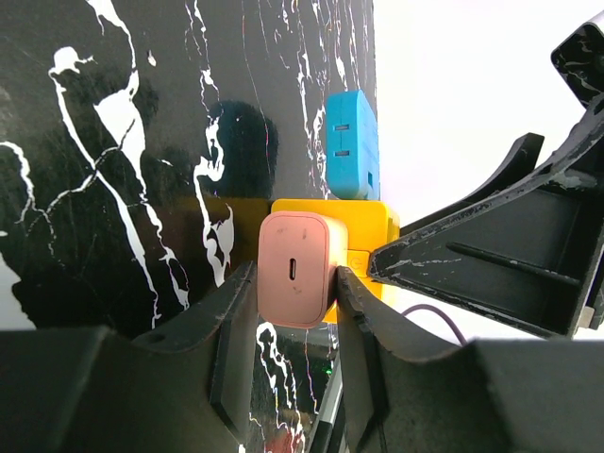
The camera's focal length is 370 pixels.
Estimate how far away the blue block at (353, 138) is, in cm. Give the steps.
Real size ≈ 5.3 cm
Edge pixels: (353, 92), (353, 199)
Apparent size = 199 - 92 = 107 px
Distance = focal length * real size / apparent size = 370 * 5.3 / 107 = 18.3 cm
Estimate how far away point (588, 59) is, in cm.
18.9
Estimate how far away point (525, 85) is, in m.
0.47
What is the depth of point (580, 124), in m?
0.15
